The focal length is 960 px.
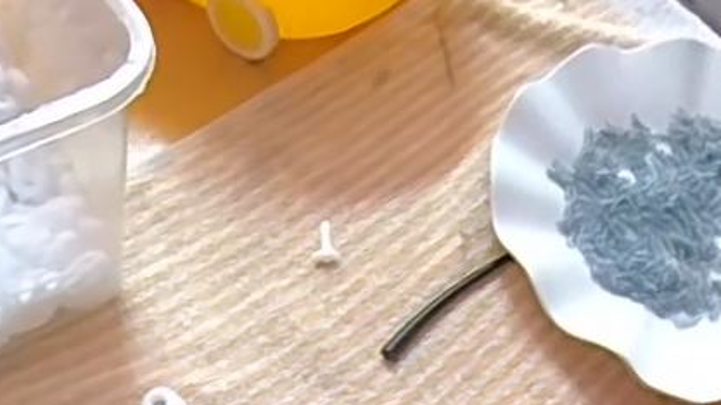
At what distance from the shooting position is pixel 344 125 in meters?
0.458

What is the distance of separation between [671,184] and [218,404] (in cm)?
22.7

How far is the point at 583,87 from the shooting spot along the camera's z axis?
461 millimetres

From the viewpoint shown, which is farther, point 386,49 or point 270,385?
point 386,49

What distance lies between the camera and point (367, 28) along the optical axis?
497mm

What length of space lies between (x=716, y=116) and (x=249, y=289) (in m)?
0.238

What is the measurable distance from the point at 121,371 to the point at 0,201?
0.282ft

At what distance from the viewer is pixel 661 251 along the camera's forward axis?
0.422 meters

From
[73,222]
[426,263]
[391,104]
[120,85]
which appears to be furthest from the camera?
[391,104]

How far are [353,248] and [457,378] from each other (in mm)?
74

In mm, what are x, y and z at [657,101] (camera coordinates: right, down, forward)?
(142, -48, 468)

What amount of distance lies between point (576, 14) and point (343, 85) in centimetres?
13.7

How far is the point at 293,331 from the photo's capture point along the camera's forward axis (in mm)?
391

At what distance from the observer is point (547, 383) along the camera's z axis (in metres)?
0.385

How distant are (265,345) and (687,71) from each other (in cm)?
24.4

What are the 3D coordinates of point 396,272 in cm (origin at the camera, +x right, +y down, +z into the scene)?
(1.6, 3.0, 41.4)

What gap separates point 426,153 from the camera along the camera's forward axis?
456 millimetres

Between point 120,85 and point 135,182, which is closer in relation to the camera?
point 120,85

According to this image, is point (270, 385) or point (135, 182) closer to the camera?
point (270, 385)

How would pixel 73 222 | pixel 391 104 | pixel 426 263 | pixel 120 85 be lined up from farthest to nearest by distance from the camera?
pixel 391 104 > pixel 426 263 > pixel 73 222 > pixel 120 85

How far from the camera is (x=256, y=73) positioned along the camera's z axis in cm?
48.9

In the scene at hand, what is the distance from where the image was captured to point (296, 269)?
0.410 meters

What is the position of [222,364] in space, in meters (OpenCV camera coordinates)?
(-0.055, 0.064, 0.381)
